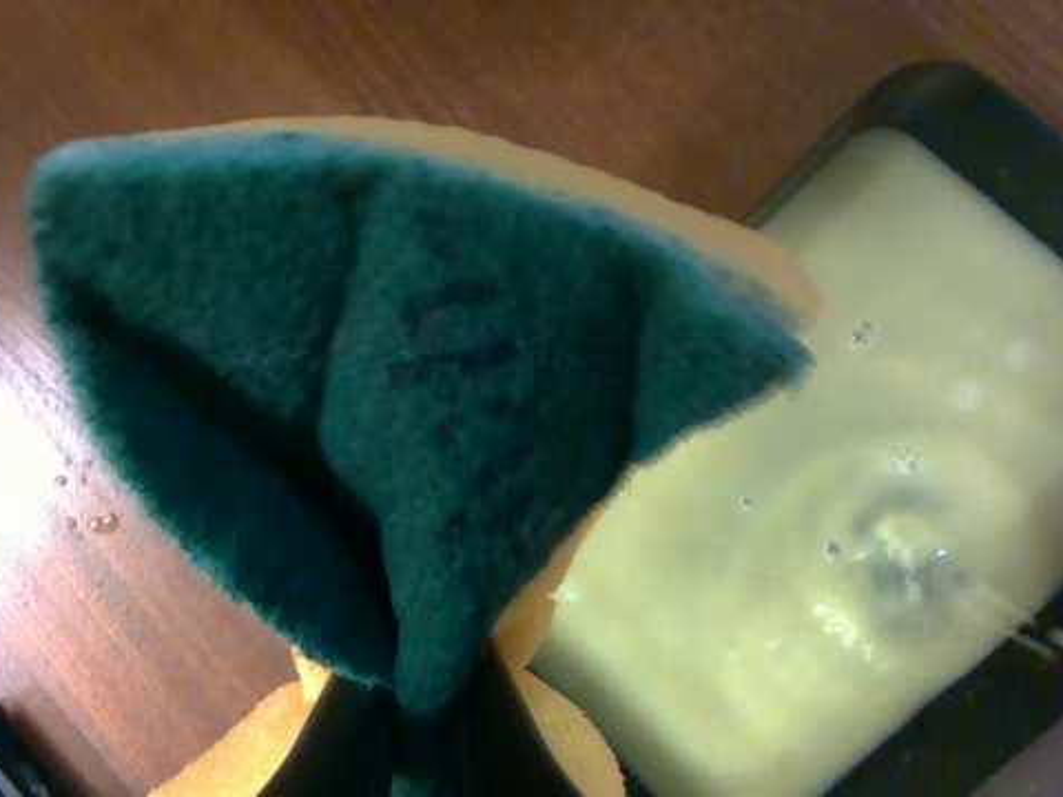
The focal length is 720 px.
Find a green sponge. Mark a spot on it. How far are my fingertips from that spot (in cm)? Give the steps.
Where the fingertips would meet: pixel (422, 654), depth ≈ 9.5 cm
Green sponge: pixel (390, 344), depth ≈ 7.5 cm
Ahead = object depth − fingertip depth = 7.5 − 9.5 = -2.0 cm
Right of the fingertips ≈ -0.3 cm
Down from the fingertips ≈ -3.9 cm
Straight-line distance = √(ahead² + right² + down²) = √((-2.0)² + (-0.3)² + (-3.9)²) = 4.4 cm
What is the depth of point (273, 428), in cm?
8.0
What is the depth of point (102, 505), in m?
0.331
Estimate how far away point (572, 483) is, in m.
0.078
